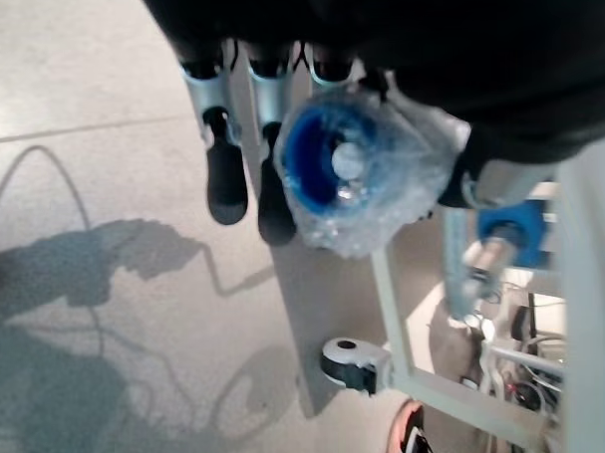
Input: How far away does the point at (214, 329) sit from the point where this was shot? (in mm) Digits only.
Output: 546
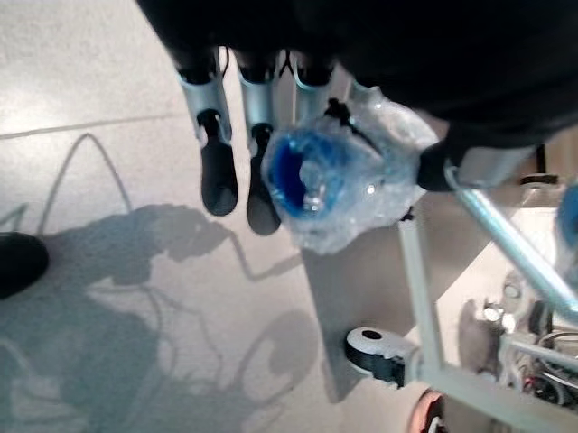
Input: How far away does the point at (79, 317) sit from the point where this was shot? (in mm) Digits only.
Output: 377
